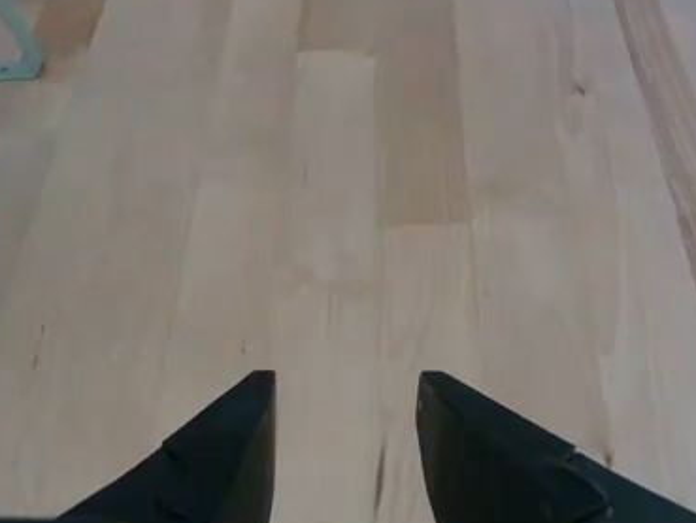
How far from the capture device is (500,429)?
8.3cm

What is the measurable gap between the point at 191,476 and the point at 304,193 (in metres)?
0.264

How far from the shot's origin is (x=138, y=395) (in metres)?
0.265

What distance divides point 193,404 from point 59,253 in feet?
0.386

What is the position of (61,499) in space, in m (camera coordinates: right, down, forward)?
(-0.121, 0.100, 0.241)

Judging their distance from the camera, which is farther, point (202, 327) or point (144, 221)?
point (144, 221)

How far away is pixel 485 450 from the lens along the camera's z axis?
77 millimetres

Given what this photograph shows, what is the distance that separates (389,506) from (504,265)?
12.3 centimetres

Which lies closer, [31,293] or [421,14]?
[31,293]

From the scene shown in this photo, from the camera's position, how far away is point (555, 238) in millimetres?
299

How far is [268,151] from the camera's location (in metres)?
0.339

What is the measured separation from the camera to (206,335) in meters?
0.280

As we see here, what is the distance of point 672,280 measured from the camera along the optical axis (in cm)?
28.5

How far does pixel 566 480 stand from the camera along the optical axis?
0.224ft

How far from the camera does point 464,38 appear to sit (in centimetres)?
37.7

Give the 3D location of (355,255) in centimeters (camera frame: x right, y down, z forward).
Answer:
(0.3, -0.3, 29.9)

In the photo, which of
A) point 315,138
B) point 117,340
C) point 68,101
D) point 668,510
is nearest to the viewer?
point 668,510

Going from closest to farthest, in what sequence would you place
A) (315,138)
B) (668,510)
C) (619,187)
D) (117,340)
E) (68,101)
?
(668,510) → (117,340) → (619,187) → (315,138) → (68,101)

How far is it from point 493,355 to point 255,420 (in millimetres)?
202

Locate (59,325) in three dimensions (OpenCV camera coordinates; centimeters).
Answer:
(-14.2, 3.1, 28.6)

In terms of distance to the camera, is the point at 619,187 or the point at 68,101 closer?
the point at 619,187

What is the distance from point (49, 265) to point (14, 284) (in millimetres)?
21

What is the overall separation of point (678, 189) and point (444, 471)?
27.1 cm
